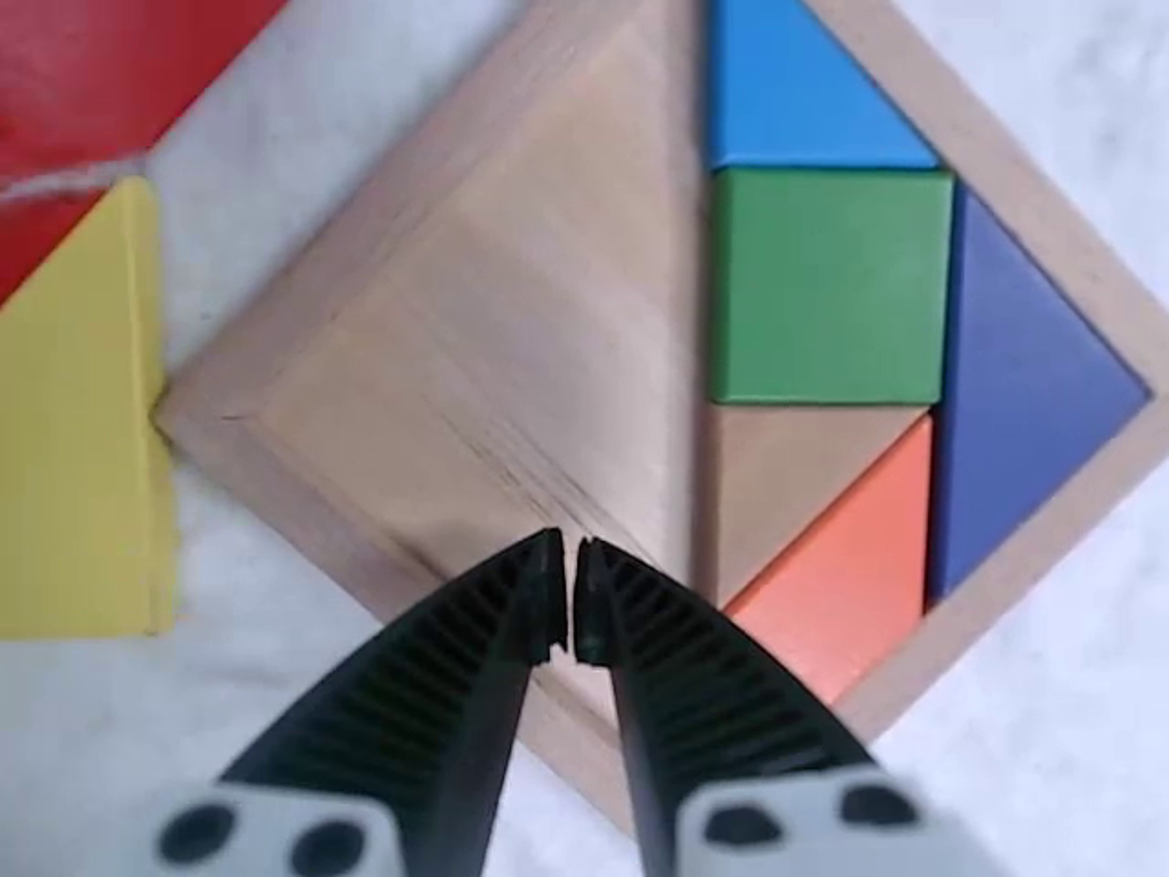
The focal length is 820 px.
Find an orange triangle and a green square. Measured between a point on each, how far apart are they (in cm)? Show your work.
Orange triangle: pixel (841, 585), depth: about 13.2 cm
Green square: pixel (831, 284), depth: about 12.5 cm
Gap across the image: about 4.7 cm
Depth gap = 13.2 - 12.5 = 0.7 cm
Total distance = sqrt(gap across the image^2 + depth gap^2) = sqrt(4.7^2 + 0.7^2) = 4.8 cm
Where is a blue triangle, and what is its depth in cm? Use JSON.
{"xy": [795, 83], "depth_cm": 12.2}
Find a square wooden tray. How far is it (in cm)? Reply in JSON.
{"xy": [274, 466], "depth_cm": 12.9}
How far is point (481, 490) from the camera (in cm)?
13.3
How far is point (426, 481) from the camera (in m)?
0.132
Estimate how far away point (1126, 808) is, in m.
0.151
